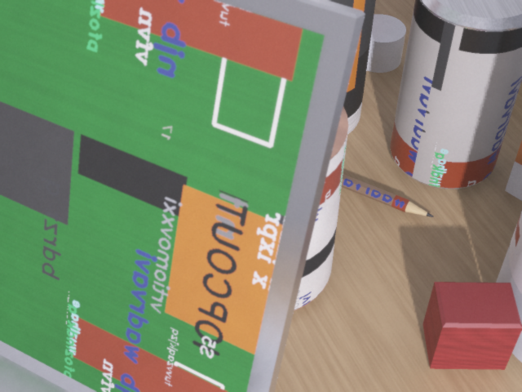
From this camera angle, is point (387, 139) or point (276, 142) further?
point (387, 139)

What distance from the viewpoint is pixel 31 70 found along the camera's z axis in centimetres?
31.3

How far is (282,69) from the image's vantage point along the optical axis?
0.26 metres

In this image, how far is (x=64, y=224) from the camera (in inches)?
13.25

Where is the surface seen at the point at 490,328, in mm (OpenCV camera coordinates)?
(107, 62, 373)

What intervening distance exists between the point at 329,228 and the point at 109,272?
0.11 meters

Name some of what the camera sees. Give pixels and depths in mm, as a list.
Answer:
- block [471, 325]: 373 mm

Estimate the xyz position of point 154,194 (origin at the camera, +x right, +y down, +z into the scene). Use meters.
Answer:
(-0.041, 0.000, 0.308)

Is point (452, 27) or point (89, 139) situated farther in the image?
point (452, 27)

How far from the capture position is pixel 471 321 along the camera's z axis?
373mm

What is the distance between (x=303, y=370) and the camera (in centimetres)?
39.9

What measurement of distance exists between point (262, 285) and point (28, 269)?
118 millimetres

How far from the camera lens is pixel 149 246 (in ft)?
1.05

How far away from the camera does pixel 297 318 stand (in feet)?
1.38

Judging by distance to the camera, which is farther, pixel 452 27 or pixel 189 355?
pixel 452 27

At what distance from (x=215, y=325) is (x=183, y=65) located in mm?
105

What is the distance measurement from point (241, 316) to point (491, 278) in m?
0.19

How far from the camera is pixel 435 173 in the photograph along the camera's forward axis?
1.558 ft
